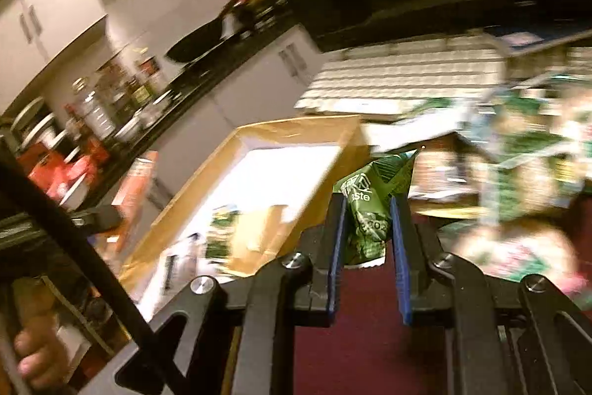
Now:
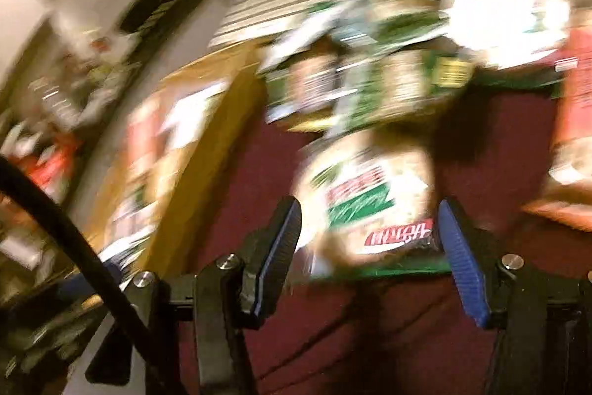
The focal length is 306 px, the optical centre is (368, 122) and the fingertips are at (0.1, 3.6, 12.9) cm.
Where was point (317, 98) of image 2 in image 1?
[449, 189]
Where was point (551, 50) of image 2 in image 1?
out of view
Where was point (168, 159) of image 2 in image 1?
[251, 214]
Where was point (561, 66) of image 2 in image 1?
out of view
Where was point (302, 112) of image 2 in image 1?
[435, 199]
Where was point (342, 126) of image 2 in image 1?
[495, 216]
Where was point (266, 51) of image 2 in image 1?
[366, 128]
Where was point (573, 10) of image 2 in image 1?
out of view
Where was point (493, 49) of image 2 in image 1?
[591, 164]
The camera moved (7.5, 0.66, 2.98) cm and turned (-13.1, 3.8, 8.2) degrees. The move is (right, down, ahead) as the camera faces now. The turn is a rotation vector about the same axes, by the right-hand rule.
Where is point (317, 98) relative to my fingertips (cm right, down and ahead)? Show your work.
Match in image 1: (449, 189)
Lens distortion: small
With the camera's turn undone = (449, 189) rotated by (13.1, -3.8, -8.2) degrees = (430, 107)
Disparity in x = 430 - 317 = 113 px
Pixels from centre = 430 - 368 = 62 px
Depth = (focal length * move right - pixels from centre * move ahead) / disparity = (306 * 7.5 - 62 * 2.98) / 113 = (2295 - 184.76) / 113 = 2110.24 / 113 = 18.7 cm
Right of the camera = (x - centre x) * depth / focal length = (317 - 368) * 18.7 / 306 = -3.1 cm
Down from the camera = (y - centre y) * depth / focal length = (98 - 122) * 18.7 / 306 = -1.5 cm
From the fingertips = (right, down, depth) - fingertips = (-3.1, -1.5, 18.7) - (0.1, 3.6, 12.9) = (-3.2, -5.1, 5.8) cm
Between the fingers? no
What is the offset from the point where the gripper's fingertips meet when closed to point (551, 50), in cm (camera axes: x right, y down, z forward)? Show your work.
Match in image 1: out of view, so can't triangulate
Depth ~ 12.8 cm
Right of the camera ~ 9.0 cm
Down from the camera ~ -3.5 cm
From the fingertips = (right, down, depth) - fingertips = (9.0, -3.5, 12.8) - (0.1, 3.6, 12.9) = (8.9, -7.1, -0.1) cm
Between the fingers? no
